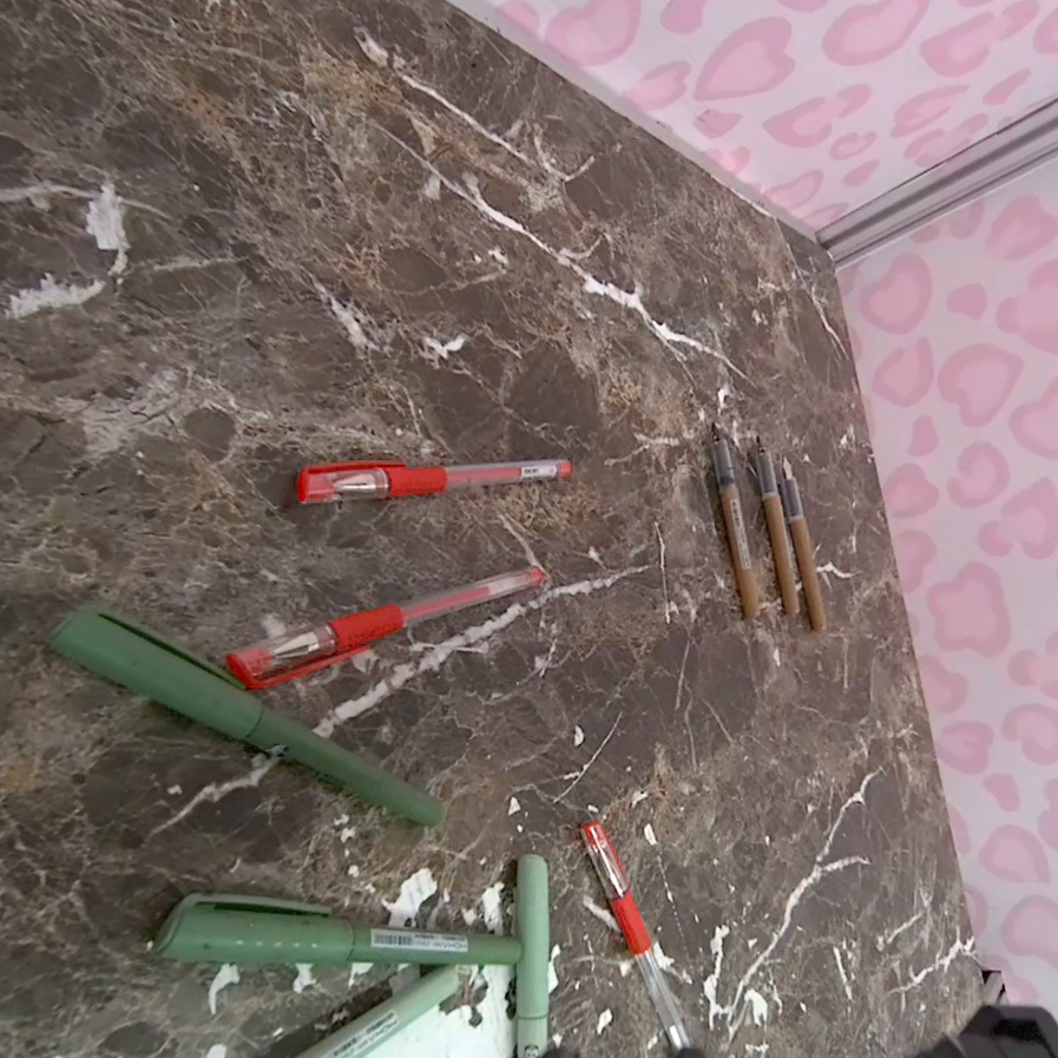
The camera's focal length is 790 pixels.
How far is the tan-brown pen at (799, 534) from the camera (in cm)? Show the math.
Actual span ≈ 12.3 cm
Opposite edges: (783, 460), (821, 629)
Apparent span = sqrt((821 - 783)^2 + (629 - 460)^2) = 173 px
Depth = focal length * actual span / apparent span = 790 * 12.3 / 173 = 56.2 cm
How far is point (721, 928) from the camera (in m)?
0.445
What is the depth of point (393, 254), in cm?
33.9
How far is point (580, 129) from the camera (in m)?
0.469
